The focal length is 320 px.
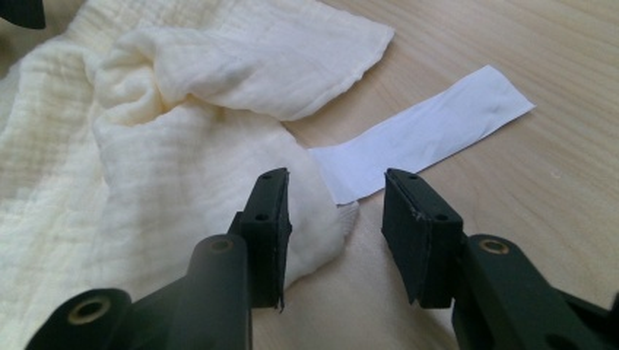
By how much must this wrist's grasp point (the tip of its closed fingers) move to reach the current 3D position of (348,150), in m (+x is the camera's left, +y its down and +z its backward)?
(-0.008, -0.019, -0.024)

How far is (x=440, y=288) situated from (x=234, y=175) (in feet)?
0.242

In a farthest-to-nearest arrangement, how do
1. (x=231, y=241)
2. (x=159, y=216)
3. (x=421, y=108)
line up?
(x=421, y=108), (x=159, y=216), (x=231, y=241)

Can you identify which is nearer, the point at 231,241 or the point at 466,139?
the point at 231,241

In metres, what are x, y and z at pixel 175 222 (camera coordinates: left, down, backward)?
(0.041, 0.014, -0.097)

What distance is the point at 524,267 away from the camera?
0.210ft

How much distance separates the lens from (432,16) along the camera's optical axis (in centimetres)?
17.0

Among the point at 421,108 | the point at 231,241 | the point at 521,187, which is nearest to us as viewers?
the point at 231,241

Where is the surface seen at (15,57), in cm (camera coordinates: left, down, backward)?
(21.2, -8.6, -22.8)

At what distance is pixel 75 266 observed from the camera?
0.380ft

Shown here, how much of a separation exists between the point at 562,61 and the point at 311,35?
4.71 inches

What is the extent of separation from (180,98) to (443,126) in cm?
10.6

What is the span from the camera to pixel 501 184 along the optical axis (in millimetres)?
118

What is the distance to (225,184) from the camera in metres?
0.110

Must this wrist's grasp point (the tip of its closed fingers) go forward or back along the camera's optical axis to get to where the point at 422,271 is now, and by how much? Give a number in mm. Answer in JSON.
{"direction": "back", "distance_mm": 37}

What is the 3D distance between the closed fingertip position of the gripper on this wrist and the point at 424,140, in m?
0.050

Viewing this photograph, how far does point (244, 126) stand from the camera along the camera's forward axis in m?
0.128

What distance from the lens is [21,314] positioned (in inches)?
4.53

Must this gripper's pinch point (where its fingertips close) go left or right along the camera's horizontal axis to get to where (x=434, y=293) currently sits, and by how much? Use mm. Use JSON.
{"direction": "right", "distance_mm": 22}

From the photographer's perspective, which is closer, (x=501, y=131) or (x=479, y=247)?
(x=479, y=247)

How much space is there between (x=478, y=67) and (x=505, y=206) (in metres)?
0.071

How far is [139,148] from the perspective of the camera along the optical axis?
10.0 centimetres

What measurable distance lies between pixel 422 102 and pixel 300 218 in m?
0.084

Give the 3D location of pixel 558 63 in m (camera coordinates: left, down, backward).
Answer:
(-0.112, -0.050, -0.140)

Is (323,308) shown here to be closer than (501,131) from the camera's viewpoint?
Yes

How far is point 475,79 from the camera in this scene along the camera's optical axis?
0.143 metres

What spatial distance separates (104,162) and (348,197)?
0.085 metres
